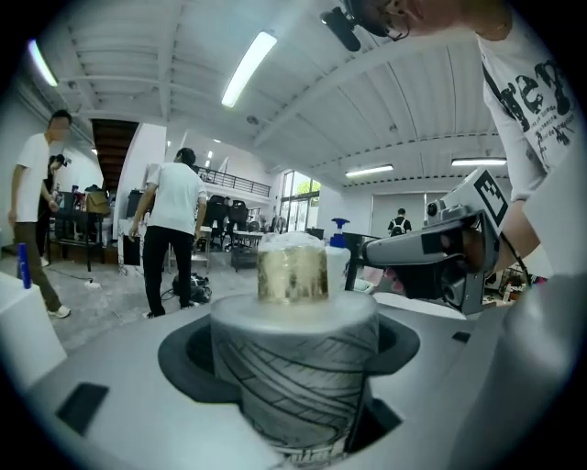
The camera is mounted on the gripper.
[request] What's the depth to the surface at <213, 254>?
A: 0.70 meters
B: 2.75 meters
C: 5.46 meters
D: 1.39 meters
[reply] B
[request] How far off is the surface at <219, 133> from whoever took this picture?
A: 0.55 meters
B: 4.96 meters
C: 1.15 meters
D: 2.39 meters
[reply] D
[request] Compute the depth of the surface at <348, 208> in camera coordinates.
A: 5.59 meters
B: 3.23 meters
C: 9.65 meters
[reply] A
[request] Compute the depth of the surface at <401, 172> in camera coordinates.
A: 3.39 meters
B: 1.76 meters
[reply] A
